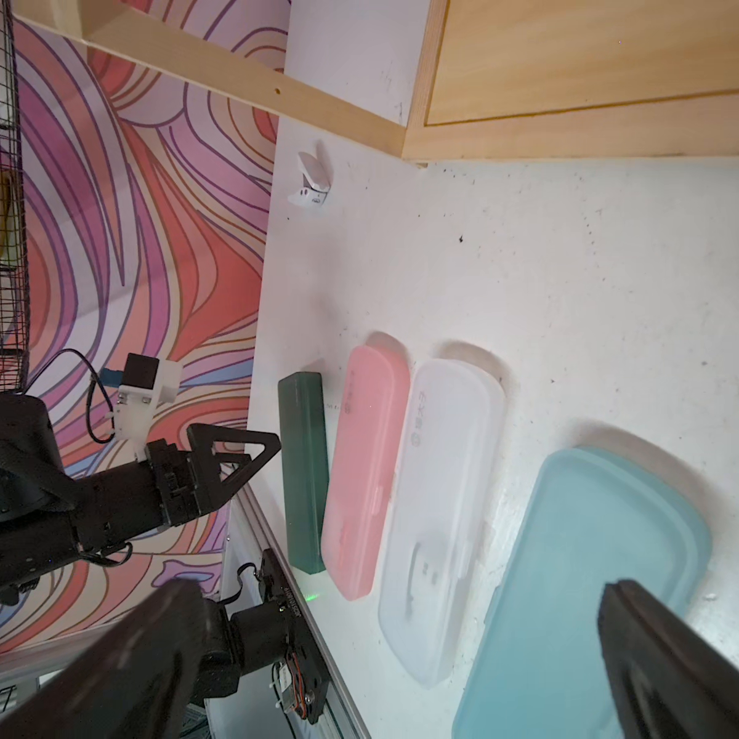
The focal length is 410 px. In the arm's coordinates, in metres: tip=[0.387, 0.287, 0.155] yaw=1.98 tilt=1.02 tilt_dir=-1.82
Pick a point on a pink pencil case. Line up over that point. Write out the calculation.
Pink pencil case: at (368, 422)
Spot straight below the gripper: (653, 516)
Error right in the image ≈ -0.225 m
Error up in the image ≈ 0.029 m
Image right, in the arm's axes = (cos(yaw), sin(yaw)) = (cos(1.98), sin(1.98)) = (-0.398, 0.917)
Image up, in the arm's axes = (-sin(yaw), cos(yaw)) = (-0.917, -0.398)
Move = error right × image right + error up × image up = -0.225 × (-0.398, 0.917) + 0.029 × (-0.917, -0.398) = (0.063, -0.218) m
New position = tip + move = (0.387, 0.287) + (0.063, -0.218) = (0.450, 0.069) m
Length of the move = √(0.063² + (-0.218)²) = 0.227 m
Lined up before moving (within 0.02 m)? 0.227 ≥ 0.02, so no
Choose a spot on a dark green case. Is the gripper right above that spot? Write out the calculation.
Dark green case: at (302, 406)
Spot straight below the gripper: (653, 516)
Error right in the image ≈ -0.347 m
Error up in the image ≈ 0.040 m
Image right, in the arm's axes = (cos(yaw), sin(yaw)) = (cos(1.98), sin(1.98)) = (-0.398, 0.917)
Image up, in the arm's axes = (-sin(yaw), cos(yaw)) = (-0.917, -0.398)
Move = error right × image right + error up × image up = -0.347 × (-0.398, 0.917) + 0.040 × (-0.917, -0.398) = (0.101, -0.334) m
New position = tip + move = (0.387, 0.287) + (0.101, -0.334) = (0.488, -0.047) m
Length of the move = √(0.101² + (-0.334)²) = 0.349 m
Lined up (within 0.02 m)? 0.349 ≥ 0.02, so no
